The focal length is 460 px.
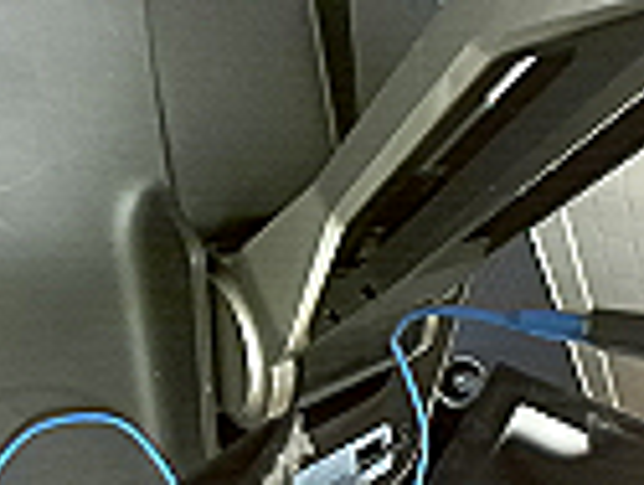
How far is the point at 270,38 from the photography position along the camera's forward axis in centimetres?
43.8

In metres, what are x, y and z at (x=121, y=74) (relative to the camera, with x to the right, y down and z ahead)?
(-0.135, -0.113, 0.324)

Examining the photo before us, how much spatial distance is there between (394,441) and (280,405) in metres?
0.25

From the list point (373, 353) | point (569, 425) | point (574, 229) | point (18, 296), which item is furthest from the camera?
point (574, 229)

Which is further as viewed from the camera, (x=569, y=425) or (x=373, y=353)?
(x=569, y=425)

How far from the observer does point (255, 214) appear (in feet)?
1.38

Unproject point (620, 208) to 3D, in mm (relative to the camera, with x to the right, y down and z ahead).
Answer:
(705, -80, 1040)

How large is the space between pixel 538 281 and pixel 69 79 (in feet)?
4.67

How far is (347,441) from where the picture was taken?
466 millimetres

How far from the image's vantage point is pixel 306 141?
454 mm

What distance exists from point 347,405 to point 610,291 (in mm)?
1194

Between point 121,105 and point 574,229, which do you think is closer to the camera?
point 121,105

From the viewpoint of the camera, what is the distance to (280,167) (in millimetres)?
437

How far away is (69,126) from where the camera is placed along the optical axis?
0.31 metres

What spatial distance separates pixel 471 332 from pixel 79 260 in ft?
3.71

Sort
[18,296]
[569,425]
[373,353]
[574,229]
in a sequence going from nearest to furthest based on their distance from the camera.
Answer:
[18,296]
[373,353]
[569,425]
[574,229]

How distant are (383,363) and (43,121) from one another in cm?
29.4

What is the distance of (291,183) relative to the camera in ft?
1.46

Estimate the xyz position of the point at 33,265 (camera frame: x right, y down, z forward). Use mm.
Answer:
(-178, 15, 296)

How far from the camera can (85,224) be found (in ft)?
1.03

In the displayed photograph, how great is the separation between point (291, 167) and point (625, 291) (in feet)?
4.04

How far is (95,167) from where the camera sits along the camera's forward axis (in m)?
0.32

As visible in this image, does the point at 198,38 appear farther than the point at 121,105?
Yes
